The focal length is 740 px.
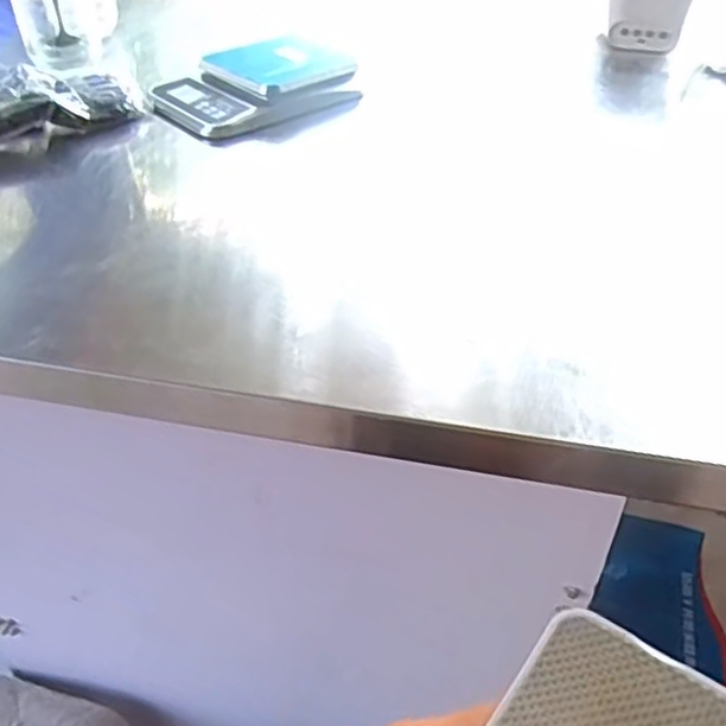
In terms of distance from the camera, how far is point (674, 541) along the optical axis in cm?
116.7

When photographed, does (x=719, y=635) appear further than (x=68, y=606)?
Yes

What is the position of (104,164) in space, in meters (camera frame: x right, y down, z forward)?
(-0.239, -0.184, 0.685)

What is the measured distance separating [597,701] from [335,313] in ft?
1.642

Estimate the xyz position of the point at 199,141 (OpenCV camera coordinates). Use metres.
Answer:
(-0.149, -0.203, 0.679)

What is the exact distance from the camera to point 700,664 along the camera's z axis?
41.48 inches

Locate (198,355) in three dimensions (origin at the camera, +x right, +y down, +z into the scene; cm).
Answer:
(-9.6, -0.4, 43.3)

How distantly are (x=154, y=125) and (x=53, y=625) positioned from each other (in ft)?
1.583

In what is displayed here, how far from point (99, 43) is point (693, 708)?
0.858 meters

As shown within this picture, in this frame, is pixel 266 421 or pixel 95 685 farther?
pixel 95 685

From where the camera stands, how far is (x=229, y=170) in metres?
0.685

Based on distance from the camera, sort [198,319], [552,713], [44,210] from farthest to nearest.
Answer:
[44,210] → [198,319] → [552,713]

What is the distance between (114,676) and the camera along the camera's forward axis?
74.4cm

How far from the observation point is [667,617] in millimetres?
1097

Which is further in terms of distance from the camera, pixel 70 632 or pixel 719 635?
pixel 719 635

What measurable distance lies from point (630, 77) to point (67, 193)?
2.067ft

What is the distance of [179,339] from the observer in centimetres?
42.9

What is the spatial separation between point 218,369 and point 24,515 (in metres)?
0.318

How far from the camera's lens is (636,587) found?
1132mm

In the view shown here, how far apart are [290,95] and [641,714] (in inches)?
24.14

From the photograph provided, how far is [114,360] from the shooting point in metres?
0.443

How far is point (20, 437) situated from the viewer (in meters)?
0.592

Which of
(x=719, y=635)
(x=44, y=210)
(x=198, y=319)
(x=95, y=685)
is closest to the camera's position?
(x=198, y=319)
